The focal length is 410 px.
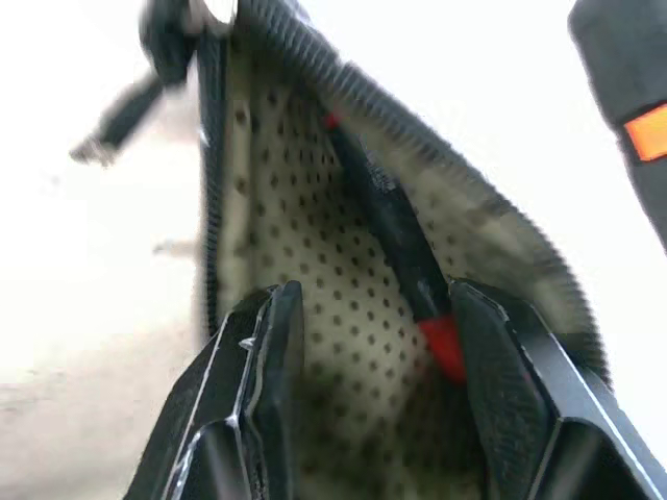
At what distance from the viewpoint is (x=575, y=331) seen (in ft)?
0.247

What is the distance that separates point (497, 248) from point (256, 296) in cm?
4.9

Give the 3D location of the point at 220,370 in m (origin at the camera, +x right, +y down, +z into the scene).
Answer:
(-0.017, 0.019, 0.065)

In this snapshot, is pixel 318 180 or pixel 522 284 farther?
pixel 318 180

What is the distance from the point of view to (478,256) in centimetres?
9.0

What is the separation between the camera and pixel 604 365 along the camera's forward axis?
0.230ft

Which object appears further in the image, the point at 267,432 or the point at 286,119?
the point at 286,119

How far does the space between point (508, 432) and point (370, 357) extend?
5.4 centimetres

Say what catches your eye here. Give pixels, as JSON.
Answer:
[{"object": "red marker", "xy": [400, 251]}]

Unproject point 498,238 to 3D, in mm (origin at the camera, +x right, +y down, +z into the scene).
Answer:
(34, -2, 81)

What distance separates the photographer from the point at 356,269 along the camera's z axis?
0.124 m

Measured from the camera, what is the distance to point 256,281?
10.3cm

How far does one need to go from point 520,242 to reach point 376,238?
54mm

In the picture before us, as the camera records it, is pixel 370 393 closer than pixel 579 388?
No

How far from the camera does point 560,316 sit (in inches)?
3.06

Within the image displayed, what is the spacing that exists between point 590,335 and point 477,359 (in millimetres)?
20

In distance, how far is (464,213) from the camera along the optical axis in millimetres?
83

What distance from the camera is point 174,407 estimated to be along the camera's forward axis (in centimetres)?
6.2
